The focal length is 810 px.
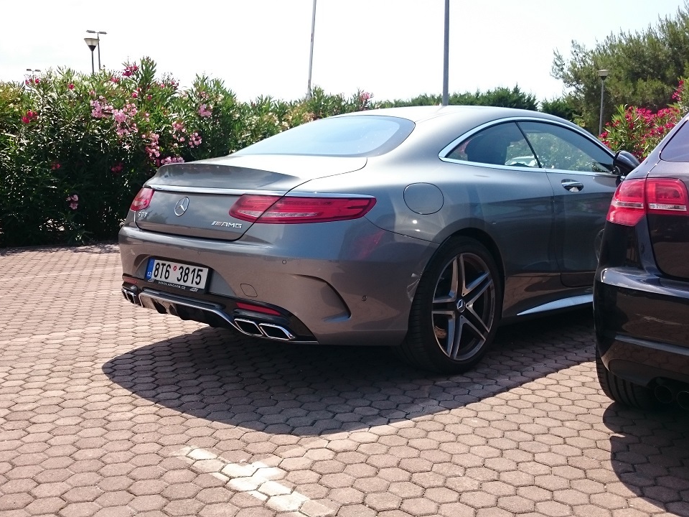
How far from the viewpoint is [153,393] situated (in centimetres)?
434

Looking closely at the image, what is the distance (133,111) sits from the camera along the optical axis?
472 inches

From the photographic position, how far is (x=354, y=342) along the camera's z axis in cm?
410

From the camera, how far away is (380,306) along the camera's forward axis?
407 cm

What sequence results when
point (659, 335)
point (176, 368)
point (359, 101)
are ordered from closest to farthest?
point (659, 335) → point (176, 368) → point (359, 101)

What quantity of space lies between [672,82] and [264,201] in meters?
47.7

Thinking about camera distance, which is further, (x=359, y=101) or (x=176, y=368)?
(x=359, y=101)

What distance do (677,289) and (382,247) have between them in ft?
4.61

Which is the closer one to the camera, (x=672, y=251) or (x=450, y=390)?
(x=672, y=251)

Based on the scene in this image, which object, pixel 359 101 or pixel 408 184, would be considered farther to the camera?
pixel 359 101

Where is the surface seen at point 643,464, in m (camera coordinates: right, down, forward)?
(1.25, 0.86, 3.40)

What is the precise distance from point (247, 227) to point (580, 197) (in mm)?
2351

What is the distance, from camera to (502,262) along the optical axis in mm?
4688

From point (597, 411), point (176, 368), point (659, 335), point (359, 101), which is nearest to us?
point (659, 335)

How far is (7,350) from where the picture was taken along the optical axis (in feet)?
17.5

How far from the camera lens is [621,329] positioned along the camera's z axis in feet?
11.1

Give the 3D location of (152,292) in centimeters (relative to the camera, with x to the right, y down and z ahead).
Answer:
(-105, 19, 448)

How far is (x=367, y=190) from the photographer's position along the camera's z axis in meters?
4.07

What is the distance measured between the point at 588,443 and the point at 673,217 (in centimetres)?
107

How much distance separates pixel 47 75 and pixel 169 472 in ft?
33.3

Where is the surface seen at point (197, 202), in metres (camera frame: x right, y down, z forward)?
(-0.78, -0.30, 4.32)

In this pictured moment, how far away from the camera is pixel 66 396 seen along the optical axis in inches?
170

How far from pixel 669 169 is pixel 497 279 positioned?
145 cm
